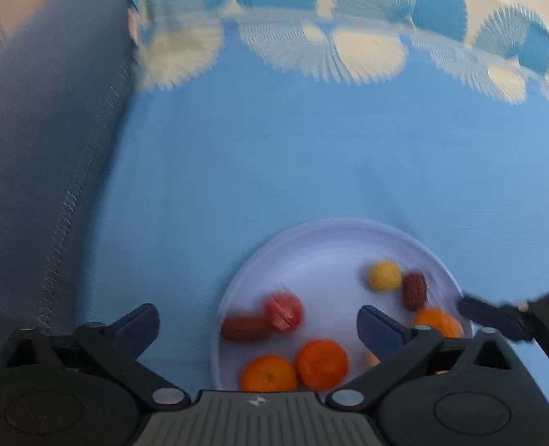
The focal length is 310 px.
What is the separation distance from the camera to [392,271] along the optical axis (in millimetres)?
222

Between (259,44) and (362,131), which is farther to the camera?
(259,44)

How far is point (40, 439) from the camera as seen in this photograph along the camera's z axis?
3.3cm

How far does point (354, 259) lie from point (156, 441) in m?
0.215

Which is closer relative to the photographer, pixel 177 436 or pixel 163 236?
pixel 177 436

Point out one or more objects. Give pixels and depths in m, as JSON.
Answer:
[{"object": "red wrapped fruit", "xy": [283, 312], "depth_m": 0.202}, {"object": "grey-blue cushion", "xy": [23, 156], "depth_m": 0.171}, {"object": "round pale lilac plastic plate", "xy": [330, 242], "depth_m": 0.240}]

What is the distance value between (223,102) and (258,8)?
0.205 meters

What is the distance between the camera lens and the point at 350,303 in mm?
224

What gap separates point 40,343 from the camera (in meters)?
0.069

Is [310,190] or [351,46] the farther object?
[351,46]

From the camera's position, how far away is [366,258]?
240 millimetres

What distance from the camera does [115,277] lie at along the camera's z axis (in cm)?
22.8

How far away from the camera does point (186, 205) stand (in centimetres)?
27.3

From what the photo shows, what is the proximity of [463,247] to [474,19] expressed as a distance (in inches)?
19.27

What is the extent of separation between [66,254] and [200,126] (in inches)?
7.85

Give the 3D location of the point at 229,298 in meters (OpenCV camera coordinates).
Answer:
(-0.031, 0.052, 0.205)

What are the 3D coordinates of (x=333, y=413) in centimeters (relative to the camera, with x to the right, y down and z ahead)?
(1.3, 4.0, 5.4)

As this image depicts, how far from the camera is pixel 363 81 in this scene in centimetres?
37.6
